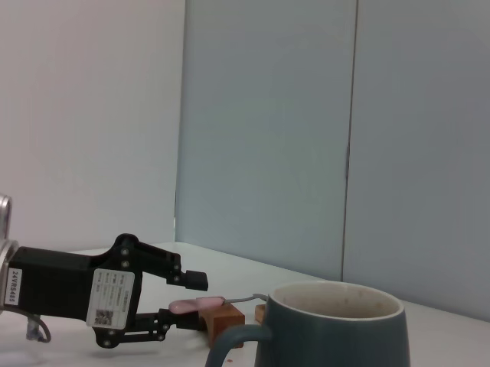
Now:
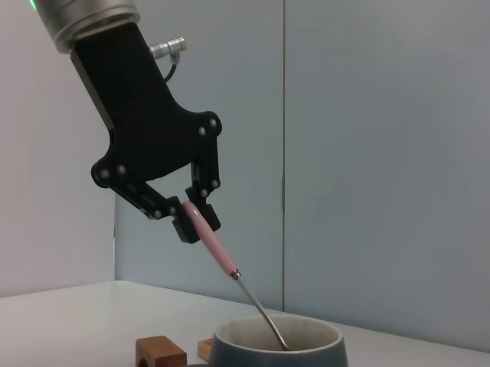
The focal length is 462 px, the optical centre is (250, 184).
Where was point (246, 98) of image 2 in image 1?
[313, 61]
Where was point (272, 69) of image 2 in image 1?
[343, 30]
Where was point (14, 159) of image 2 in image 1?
[83, 119]
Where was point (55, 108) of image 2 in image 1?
[122, 70]
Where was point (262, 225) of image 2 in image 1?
[323, 195]
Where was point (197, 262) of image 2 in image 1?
[255, 229]
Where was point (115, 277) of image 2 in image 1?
[176, 239]
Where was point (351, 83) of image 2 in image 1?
[430, 45]
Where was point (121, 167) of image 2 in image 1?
moved
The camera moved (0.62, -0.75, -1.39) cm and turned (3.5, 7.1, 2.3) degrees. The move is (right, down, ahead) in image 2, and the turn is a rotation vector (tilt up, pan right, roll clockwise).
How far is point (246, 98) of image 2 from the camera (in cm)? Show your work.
In image 1: (313, 61)
Lens distortion: small
With the camera's turn undone = (313, 61) rotated by (-3.5, -7.1, -2.3) degrees = (251, 90)
Disparity in y = 90 - 98 = -8 px, too small to triangulate
Estimated depth ≈ 74.9 cm
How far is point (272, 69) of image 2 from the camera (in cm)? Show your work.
In image 1: (343, 30)
Lens distortion: small
With the camera's turn undone = (343, 30) rotated by (-3.5, -7.1, -2.3) degrees = (278, 61)
Disparity in y = 61 - 69 = -8 px, too small to triangulate
Estimated depth ≈ 72.0 cm
